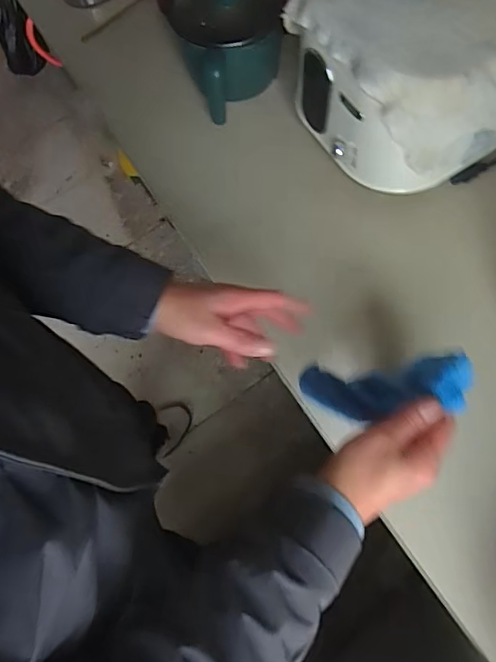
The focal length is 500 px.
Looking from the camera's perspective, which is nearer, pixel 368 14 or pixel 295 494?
pixel 295 494

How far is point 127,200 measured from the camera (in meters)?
1.612

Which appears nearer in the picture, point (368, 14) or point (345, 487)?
point (345, 487)

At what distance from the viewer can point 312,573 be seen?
372 millimetres

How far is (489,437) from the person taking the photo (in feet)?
2.082

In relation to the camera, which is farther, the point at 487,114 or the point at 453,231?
the point at 453,231

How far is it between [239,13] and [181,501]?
3.620 ft

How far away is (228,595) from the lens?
1.168 feet

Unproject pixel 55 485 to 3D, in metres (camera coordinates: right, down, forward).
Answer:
(-0.097, 0.075, 0.275)

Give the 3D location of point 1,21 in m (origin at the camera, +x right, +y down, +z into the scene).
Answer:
(-0.834, -1.050, 1.617)

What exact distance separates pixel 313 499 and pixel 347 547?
0.044 metres

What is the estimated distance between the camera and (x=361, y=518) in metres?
0.409

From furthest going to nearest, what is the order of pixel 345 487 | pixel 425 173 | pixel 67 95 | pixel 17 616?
pixel 67 95
pixel 425 173
pixel 345 487
pixel 17 616

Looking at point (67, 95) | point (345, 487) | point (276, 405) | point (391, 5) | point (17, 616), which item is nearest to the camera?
point (17, 616)

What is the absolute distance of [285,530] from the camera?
0.386 m

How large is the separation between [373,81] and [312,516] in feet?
1.373

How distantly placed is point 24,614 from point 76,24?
3.161ft

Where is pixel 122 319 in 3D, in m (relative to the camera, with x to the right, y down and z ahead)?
(-0.110, -0.014, 0.456)

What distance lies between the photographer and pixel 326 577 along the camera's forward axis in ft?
1.230

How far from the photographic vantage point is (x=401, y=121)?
1.693 feet

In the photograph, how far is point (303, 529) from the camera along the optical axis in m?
0.385

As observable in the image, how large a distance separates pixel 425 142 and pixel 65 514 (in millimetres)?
510

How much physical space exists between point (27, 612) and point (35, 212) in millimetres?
310
